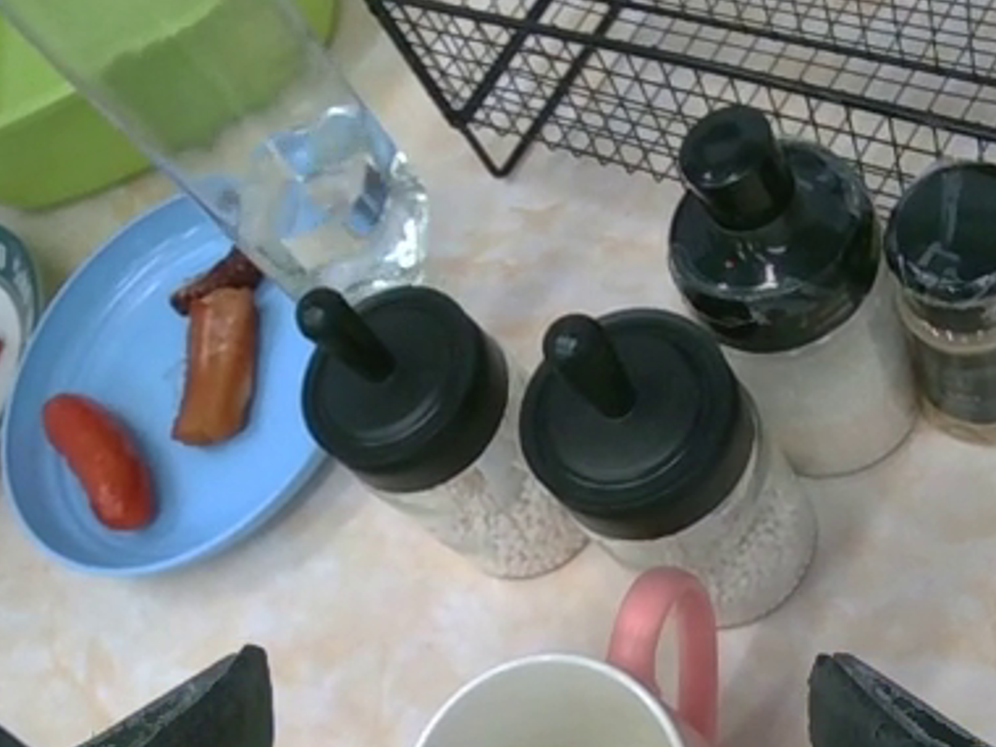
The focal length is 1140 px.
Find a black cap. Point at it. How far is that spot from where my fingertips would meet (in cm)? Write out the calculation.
Where the fingertips would meet: pixel (539, 673), depth ≈ 14.9 cm
Black cap: pixel (635, 404), depth ≈ 30.4 cm
Forward = object depth - fingertip depth = 30.4 - 14.9 = 15.5 cm
Right of the fingertips ≈ 2.2 cm
Down from the fingertips ≈ -5.0 cm
Distance = √(forward² + right² + down²) = √(15.5² + 2.2² + (-5.0)²) = 16.4 cm
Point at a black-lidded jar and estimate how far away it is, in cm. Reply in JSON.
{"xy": [973, 226], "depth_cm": 29.5}
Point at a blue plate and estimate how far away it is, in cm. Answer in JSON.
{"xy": [108, 331], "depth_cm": 55.7}
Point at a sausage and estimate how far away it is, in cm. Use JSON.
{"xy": [93, 444], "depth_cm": 50.6}
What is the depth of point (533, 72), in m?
0.52
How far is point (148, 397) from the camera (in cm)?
53.7
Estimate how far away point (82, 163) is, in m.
0.58
